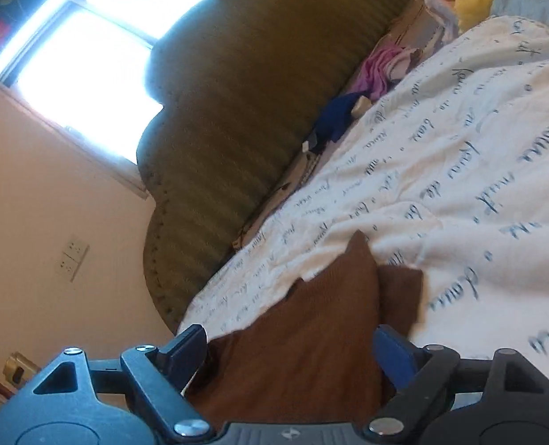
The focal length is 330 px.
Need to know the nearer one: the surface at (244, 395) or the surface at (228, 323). The surface at (244, 395).
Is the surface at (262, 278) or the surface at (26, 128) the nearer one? The surface at (262, 278).
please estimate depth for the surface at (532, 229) 0.137 metres.
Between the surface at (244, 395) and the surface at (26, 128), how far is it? 1.455 metres.
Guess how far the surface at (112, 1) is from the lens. 1.226 metres.
